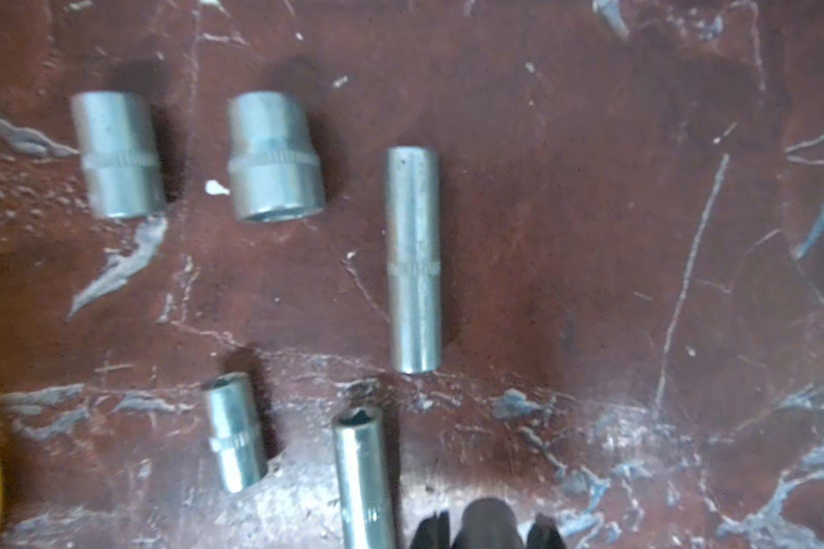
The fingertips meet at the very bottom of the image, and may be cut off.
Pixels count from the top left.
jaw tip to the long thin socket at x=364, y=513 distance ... 0.03 m.
